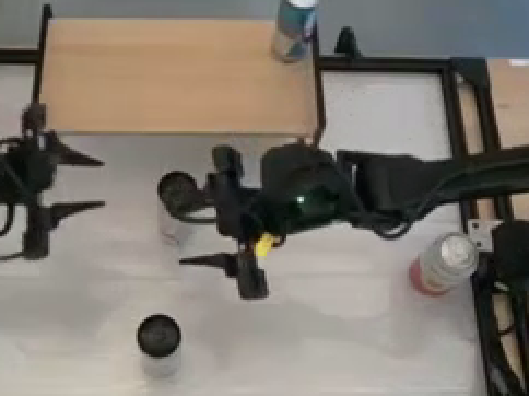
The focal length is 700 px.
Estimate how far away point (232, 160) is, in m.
0.818
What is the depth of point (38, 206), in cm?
80.5
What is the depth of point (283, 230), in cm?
78.7
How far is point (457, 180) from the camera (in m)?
0.709
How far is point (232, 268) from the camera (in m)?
0.803
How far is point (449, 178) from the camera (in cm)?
71.4
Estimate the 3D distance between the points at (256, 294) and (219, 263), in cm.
5.7
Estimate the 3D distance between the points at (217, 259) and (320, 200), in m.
0.151
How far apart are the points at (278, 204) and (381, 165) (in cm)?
11.9
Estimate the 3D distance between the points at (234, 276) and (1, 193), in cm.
27.7
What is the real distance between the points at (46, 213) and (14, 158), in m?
0.077
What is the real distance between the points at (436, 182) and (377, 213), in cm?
6.7
